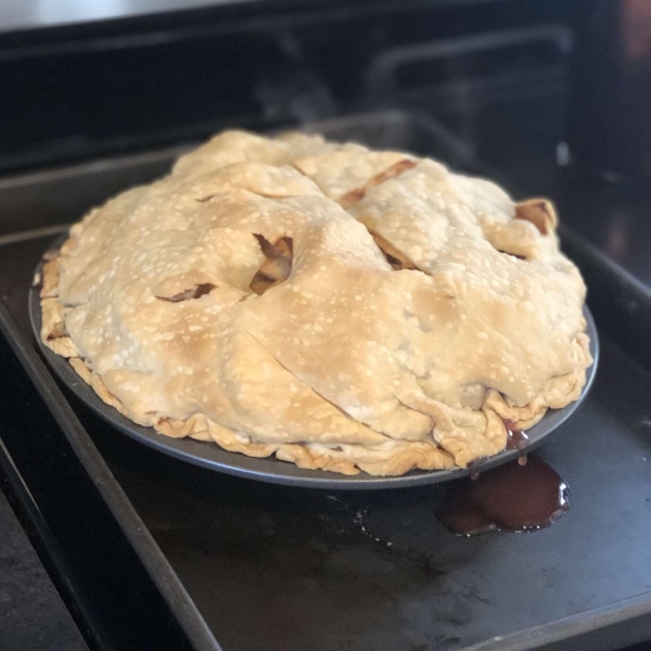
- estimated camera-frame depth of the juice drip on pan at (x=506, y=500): 548 millimeters
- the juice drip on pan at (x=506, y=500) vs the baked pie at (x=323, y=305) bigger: the baked pie
